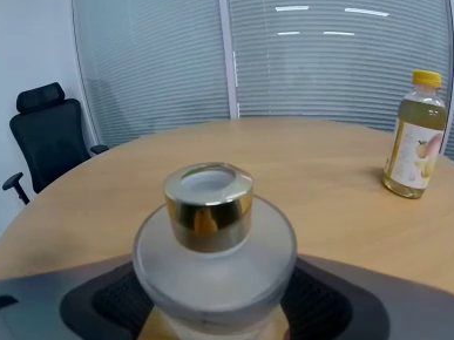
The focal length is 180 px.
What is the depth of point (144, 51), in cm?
81.0
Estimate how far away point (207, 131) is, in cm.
60.8
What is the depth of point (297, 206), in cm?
20.2
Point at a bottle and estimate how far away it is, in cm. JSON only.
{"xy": [215, 255], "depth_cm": 6.3}
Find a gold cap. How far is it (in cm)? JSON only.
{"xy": [209, 198], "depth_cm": 5.4}
